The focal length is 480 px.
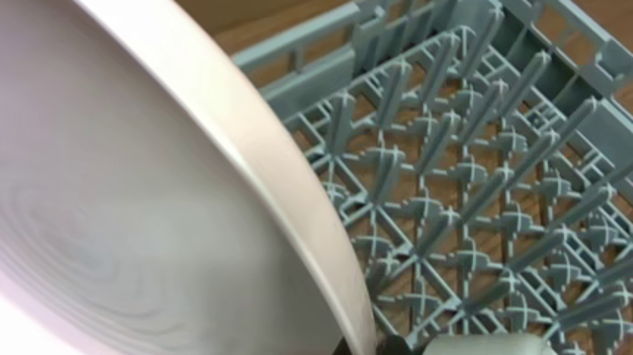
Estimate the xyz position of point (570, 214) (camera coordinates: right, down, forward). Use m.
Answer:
(0.193, 0.028, 0.342)

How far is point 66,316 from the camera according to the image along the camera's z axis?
6.40 inches

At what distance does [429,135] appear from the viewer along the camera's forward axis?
1.249ft

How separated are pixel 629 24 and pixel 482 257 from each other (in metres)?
0.38

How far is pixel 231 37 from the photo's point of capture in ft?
1.47

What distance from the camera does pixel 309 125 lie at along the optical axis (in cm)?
38.2

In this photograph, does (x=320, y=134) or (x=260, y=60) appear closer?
(x=260, y=60)

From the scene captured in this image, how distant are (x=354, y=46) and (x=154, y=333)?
28.4 centimetres

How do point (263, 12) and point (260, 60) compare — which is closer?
point (260, 60)

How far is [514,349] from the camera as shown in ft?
0.62

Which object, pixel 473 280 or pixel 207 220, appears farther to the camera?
pixel 473 280

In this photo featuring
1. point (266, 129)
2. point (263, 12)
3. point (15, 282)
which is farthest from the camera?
point (263, 12)

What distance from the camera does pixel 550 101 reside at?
0.42 metres

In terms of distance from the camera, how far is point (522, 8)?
0.40 meters

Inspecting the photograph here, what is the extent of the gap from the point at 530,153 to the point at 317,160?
16.3cm

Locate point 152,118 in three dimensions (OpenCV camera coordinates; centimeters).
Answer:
(-3.0, -1.1, 9.3)

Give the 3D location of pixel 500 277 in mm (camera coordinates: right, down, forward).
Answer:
(137, 75, 340)

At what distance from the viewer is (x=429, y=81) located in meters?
0.39

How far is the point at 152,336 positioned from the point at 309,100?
0.865ft

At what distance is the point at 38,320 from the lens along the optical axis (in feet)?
0.55

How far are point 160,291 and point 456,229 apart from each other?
0.915 ft

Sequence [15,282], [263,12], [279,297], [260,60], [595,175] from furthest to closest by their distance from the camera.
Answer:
[263,12], [595,175], [260,60], [15,282], [279,297]

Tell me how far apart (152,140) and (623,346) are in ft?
1.19
